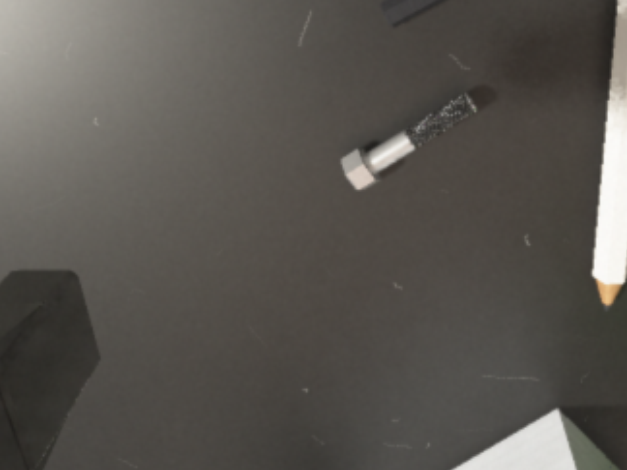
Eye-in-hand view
how far away is the bolt at x=403, y=142 from the camera in this shot
(Unit: cm) ~16.6 centimeters.
how far away is the point at x=424, y=293 from the camera in this shot
(Unit: cm) ~19.9 centimeters.
how far away is the point at x=89, y=37 from the camera in this shot
(Unit: cm) ~16.9 centimeters.
how far away is the point at x=604, y=24 from the camera in this shot
(Unit: cm) ~15.2 centimeters.
how far away is the point at x=200, y=457 from the camera in this shot
(Unit: cm) ~24.4 centimeters.
how far away is the point at x=238, y=155 from the camera in this shot
(Unit: cm) ~18.1 centimeters.
What is the depth value of the point at x=26, y=126, in cm? ~18.3 centimeters.
